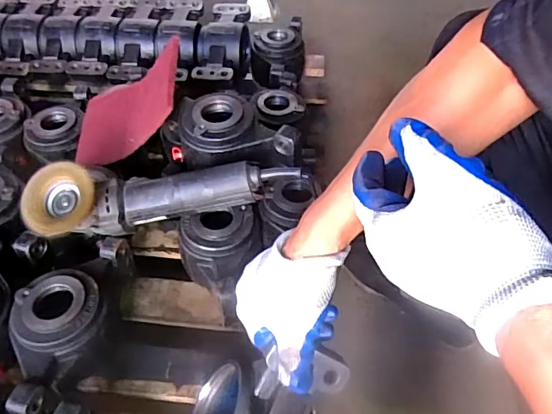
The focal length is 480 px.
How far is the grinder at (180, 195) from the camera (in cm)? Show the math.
Edge pixels: (30, 177), (309, 177)
Physical span ≈ 37.0 cm
Span in the image = 309 - 30 = 279 px
Distance from the camera = focal length · physical span / span in the image = 480 · 37.0 / 279 = 63.7 cm
